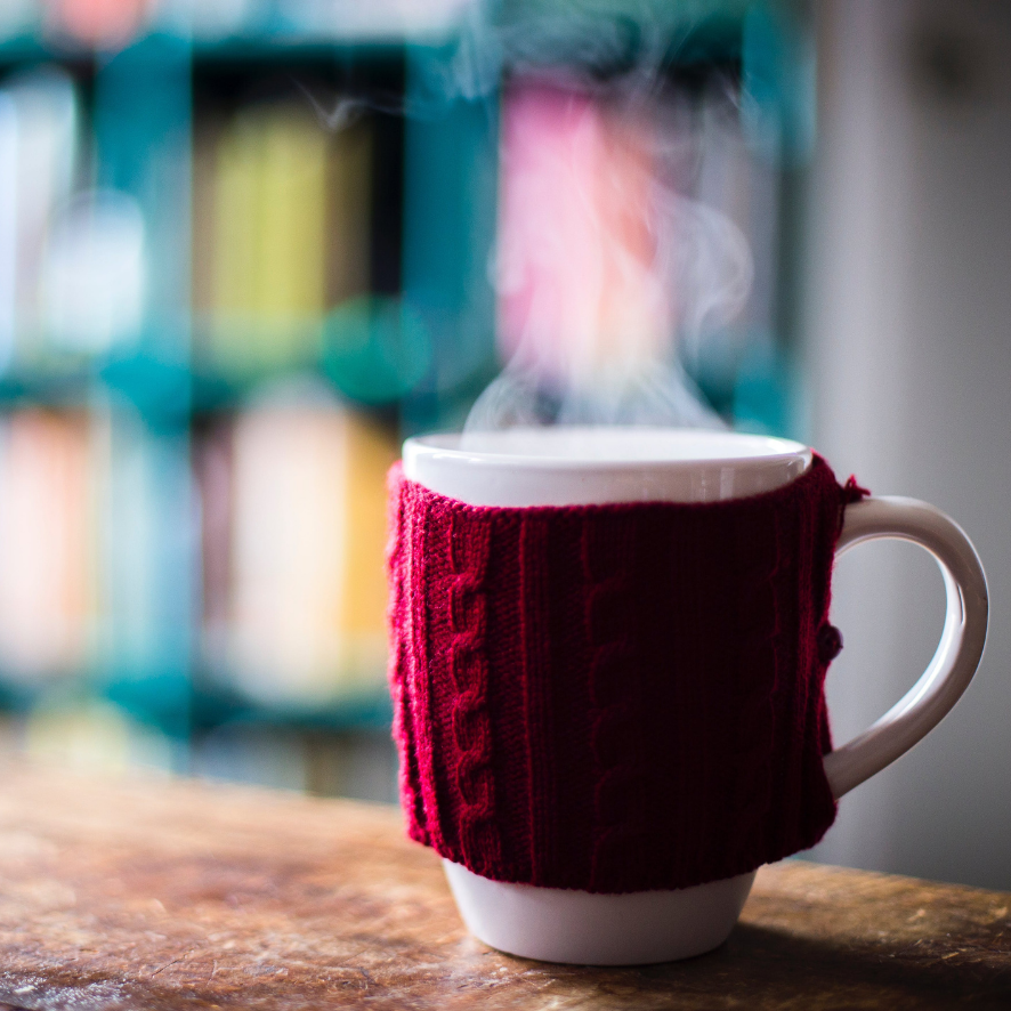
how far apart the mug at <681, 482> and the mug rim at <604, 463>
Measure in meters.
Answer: Estimated: 0.016 m.
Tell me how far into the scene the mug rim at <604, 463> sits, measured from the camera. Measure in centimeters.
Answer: Its depth is about 34.6 cm.
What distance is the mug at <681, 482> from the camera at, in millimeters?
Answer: It's 348 mm away.
